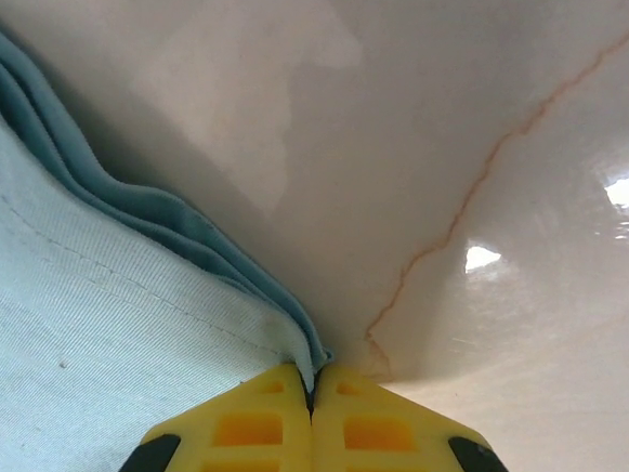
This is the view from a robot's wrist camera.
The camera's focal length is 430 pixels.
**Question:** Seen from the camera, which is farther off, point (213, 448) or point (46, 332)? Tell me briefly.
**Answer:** Of point (213, 448) and point (46, 332), the one sitting further away is point (46, 332).

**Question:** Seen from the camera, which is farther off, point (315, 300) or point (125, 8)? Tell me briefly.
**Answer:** Of point (315, 300) and point (125, 8), the one sitting further away is point (315, 300).

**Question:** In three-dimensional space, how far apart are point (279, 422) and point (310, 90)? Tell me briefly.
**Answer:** The real-world distance between point (279, 422) and point (310, 90) is approximately 5.3 cm.

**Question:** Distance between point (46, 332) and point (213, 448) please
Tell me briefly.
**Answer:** The distance separating point (46, 332) and point (213, 448) is roughly 6.4 cm.

